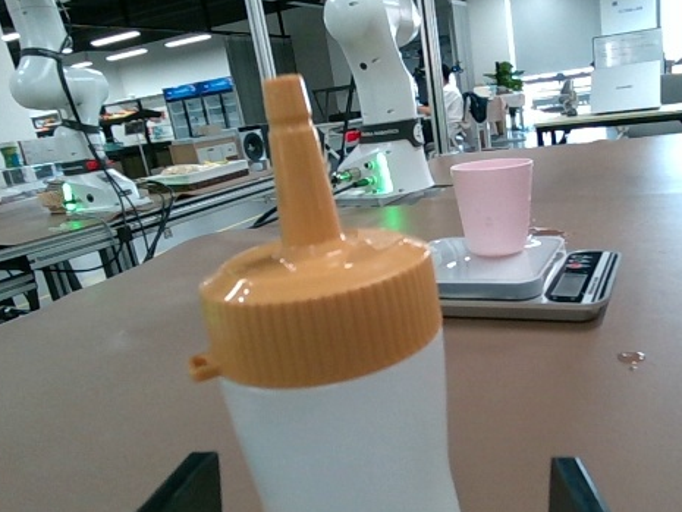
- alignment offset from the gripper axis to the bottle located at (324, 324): Left 0.3 inches, then up 2.1 inches
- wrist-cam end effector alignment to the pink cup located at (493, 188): Right 2.8 inches, then up 3.3 inches
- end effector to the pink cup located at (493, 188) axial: 13.6 inches
